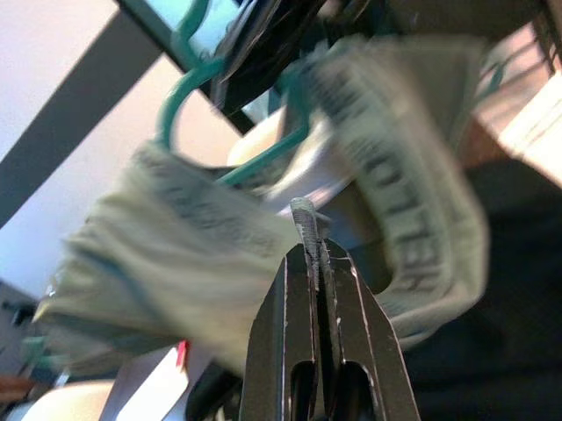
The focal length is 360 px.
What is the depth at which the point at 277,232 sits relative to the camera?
0.510ft

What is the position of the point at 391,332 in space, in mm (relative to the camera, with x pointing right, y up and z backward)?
(22, -25, -71)

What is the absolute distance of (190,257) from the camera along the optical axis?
154 mm

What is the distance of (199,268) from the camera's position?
0.152 meters

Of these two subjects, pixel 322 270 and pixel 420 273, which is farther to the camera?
pixel 420 273

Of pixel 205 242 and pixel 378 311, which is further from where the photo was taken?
pixel 205 242

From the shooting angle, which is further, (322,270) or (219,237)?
(219,237)

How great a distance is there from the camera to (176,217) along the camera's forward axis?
0.157 metres

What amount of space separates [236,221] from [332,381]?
9.9cm

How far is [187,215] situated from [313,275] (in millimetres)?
87

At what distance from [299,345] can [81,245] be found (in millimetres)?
131

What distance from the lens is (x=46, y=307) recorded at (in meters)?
0.165

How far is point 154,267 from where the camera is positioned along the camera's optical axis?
0.500 ft

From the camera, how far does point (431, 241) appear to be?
15.2cm

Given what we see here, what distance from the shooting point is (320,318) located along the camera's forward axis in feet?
0.261

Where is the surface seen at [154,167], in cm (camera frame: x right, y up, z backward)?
(-5.6, 1.8, -15.5)

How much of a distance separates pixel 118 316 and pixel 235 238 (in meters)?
0.068

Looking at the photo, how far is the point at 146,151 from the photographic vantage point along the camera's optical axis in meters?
0.156

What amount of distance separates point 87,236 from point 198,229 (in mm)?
50

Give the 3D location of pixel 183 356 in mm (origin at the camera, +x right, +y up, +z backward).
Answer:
(-157, -230, -559)

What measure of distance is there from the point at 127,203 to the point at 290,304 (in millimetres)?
108
